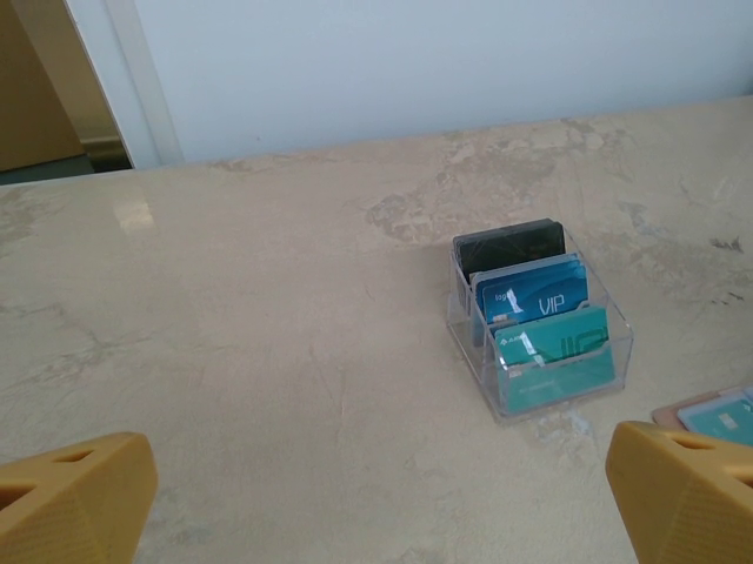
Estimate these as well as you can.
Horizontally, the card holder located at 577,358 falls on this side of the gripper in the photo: right
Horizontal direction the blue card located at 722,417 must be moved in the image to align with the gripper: left.
